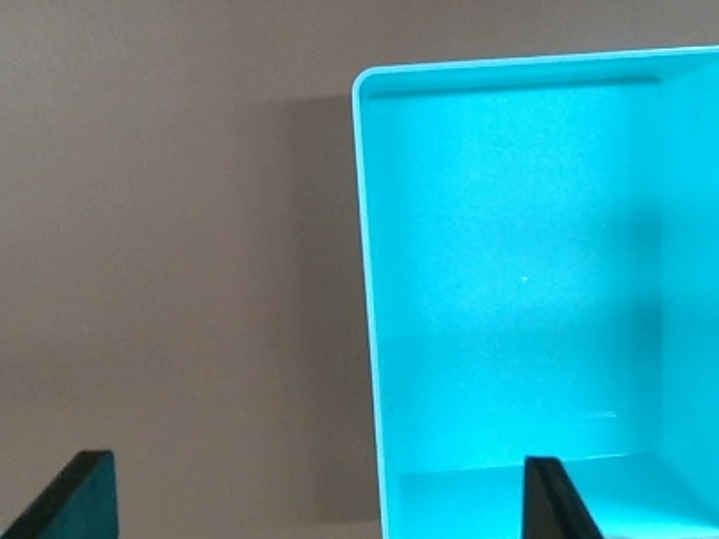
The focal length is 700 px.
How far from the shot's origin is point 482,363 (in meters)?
0.55

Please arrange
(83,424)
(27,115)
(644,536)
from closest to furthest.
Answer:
(644,536)
(27,115)
(83,424)

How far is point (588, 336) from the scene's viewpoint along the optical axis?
543 mm

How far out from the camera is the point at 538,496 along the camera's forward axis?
13.6cm

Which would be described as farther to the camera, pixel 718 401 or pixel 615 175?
pixel 615 175

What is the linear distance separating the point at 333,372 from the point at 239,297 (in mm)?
93

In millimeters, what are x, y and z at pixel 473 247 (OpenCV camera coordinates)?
(87, -17, 527)

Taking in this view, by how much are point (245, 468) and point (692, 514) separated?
0.33 metres

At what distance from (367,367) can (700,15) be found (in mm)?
364

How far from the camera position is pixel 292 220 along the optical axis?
0.52 m

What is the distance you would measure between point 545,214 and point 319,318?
0.621ft

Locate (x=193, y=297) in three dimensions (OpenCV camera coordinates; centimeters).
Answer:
(-12.6, 2.1, 53.2)

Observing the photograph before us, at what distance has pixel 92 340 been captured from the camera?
1.762 feet

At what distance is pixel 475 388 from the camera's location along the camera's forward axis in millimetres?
549

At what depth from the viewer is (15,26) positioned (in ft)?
1.61

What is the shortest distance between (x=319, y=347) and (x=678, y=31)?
1.179 feet

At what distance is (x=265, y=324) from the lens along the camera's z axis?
0.54 meters

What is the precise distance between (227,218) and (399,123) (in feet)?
0.48

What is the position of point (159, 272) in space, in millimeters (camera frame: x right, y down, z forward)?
(-151, 2, 527)

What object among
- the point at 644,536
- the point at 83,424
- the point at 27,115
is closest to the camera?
the point at 644,536

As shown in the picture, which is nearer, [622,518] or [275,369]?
[622,518]

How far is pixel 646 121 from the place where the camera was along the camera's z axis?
511 millimetres

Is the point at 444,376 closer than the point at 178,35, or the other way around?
the point at 178,35
